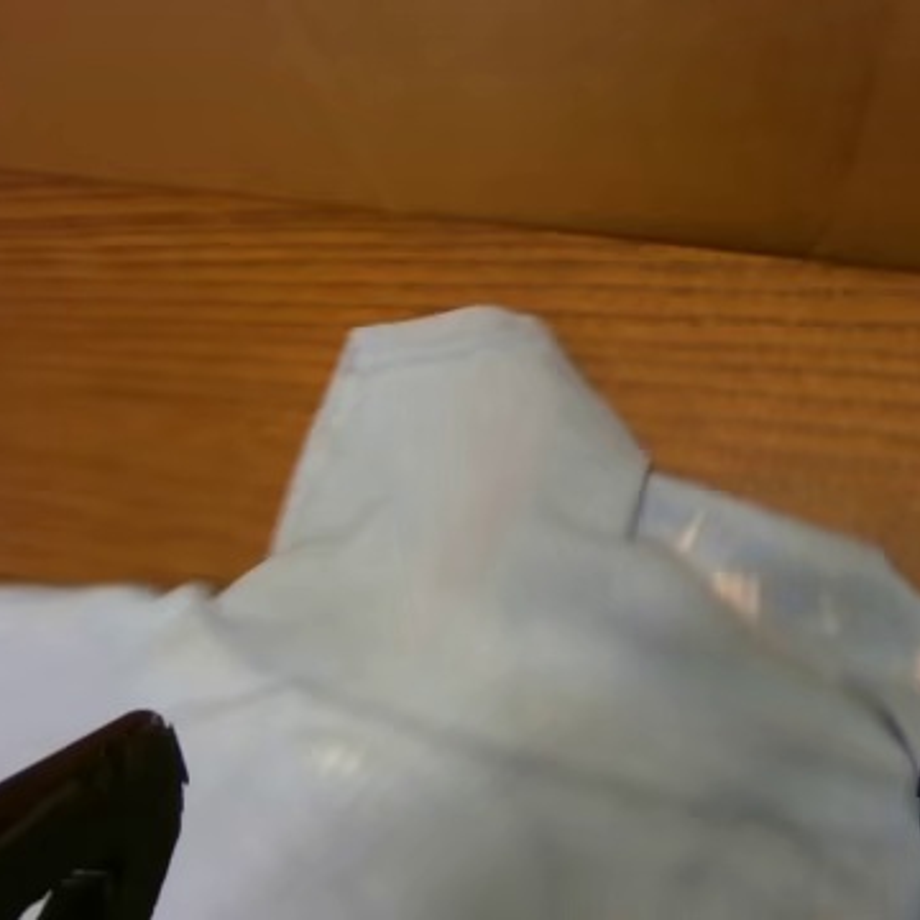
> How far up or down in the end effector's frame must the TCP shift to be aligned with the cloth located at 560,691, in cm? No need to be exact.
down 7 centimeters
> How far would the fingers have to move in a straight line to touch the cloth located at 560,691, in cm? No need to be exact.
12 centimeters
